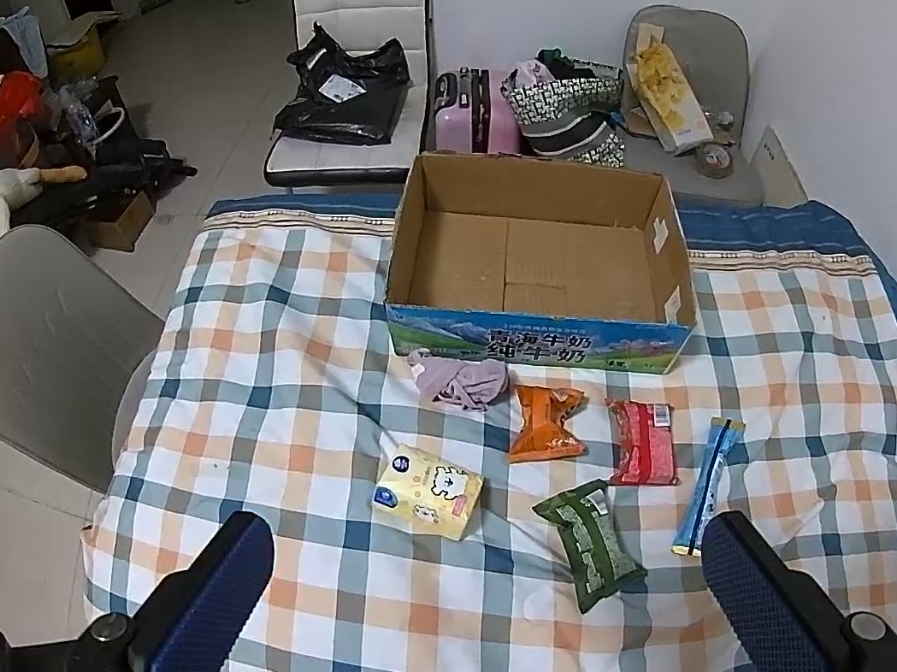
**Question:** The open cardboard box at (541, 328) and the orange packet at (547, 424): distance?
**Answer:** about 10.2 cm

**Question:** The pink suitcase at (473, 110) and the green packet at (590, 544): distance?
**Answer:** about 118.9 cm

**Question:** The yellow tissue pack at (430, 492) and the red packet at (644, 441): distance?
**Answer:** about 24.0 cm

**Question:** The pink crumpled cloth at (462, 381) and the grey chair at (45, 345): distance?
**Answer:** about 77.5 cm

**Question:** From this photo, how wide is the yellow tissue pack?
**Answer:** about 9.9 cm

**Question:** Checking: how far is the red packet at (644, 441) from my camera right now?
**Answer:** about 56.1 cm

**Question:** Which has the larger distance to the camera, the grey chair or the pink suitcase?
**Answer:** the pink suitcase

